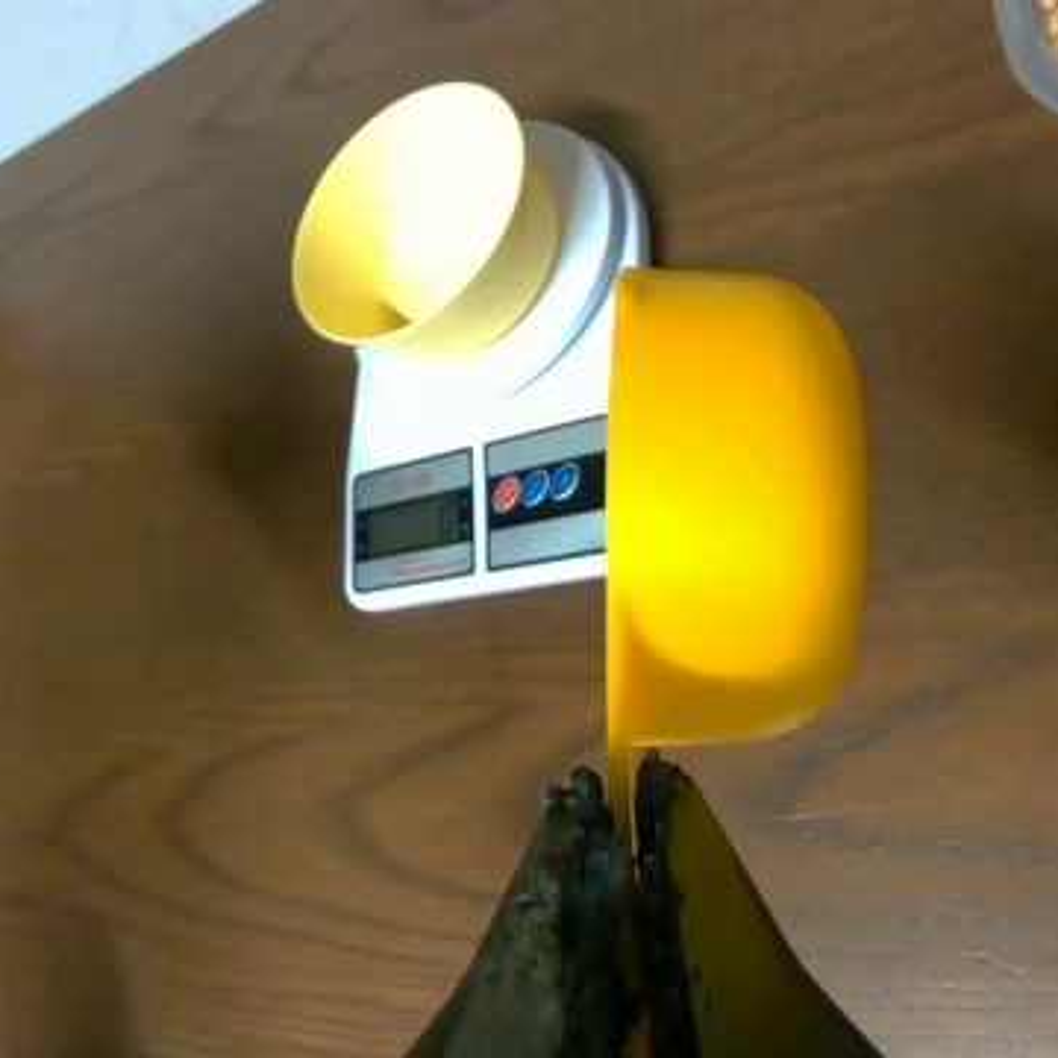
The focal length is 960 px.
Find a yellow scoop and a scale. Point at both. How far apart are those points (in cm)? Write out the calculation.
Yellow scoop: at (736, 398), depth ≈ 9.8 cm
Scale: at (474, 509), depth ≈ 40.2 cm
Difference across the image ≈ 6.6 cm
Depth difference = 40.2 − 9.8 = 30.4 cm
Distance = √(difference across the image² + depth difference²) = √(6.6² + 30.4²) = 31.1 cm
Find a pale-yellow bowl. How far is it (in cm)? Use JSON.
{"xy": [427, 218], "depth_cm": 42.7}
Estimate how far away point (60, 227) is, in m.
0.732
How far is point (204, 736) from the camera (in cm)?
46.7
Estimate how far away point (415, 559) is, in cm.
41.2
